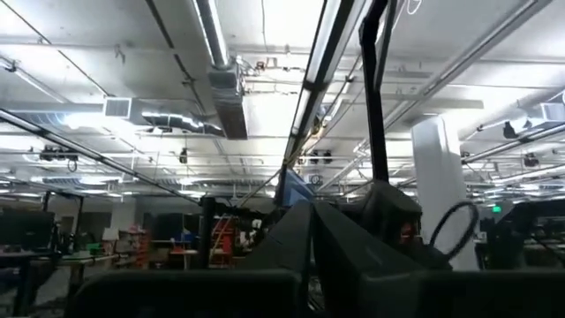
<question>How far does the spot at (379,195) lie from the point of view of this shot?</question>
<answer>Approximately 0.376 m.</answer>
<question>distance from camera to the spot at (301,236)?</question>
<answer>I'd estimate 0.074 m.</answer>
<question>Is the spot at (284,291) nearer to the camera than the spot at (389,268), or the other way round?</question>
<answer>the spot at (284,291)</answer>
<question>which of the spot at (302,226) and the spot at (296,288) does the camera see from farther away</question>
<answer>the spot at (302,226)</answer>
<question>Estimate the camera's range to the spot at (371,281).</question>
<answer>0.053 m or so.</answer>
